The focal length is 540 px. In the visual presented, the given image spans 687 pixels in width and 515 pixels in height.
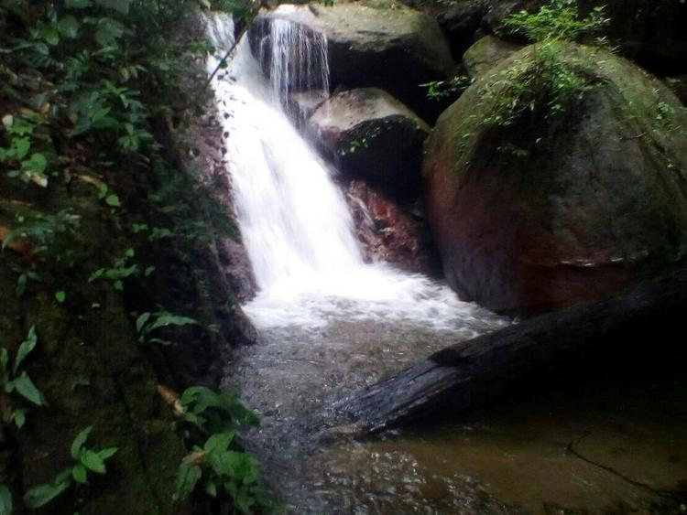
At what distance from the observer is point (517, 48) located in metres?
8.32

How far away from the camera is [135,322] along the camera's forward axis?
8.27 ft

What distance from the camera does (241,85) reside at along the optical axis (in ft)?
30.2

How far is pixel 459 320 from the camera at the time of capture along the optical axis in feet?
20.1

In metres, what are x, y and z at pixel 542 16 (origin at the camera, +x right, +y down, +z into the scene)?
(2.26, -2.75, 6.08)

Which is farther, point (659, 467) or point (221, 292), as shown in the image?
point (221, 292)

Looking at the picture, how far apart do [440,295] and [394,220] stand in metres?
1.81

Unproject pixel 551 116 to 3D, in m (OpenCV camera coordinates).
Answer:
(2.23, -1.51, 5.73)

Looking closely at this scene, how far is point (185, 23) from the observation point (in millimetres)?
3973

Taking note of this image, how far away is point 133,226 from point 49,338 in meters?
0.84

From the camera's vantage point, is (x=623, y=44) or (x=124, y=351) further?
(x=623, y=44)

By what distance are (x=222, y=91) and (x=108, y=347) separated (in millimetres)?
6902

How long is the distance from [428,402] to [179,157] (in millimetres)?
2466

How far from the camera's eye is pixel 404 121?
27.2 ft

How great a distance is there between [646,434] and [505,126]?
354 cm

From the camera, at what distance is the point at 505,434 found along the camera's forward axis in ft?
11.9

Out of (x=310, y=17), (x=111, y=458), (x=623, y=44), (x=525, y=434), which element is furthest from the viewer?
(x=310, y=17)

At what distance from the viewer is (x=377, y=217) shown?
8.60 meters

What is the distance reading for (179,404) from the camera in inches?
92.8

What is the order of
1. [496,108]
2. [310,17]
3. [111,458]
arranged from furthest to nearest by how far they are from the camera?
[310,17] > [496,108] > [111,458]

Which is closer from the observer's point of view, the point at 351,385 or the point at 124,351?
the point at 124,351

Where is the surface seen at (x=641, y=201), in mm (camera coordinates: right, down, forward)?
(2962, -555, 5316)

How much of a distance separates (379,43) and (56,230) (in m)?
7.80
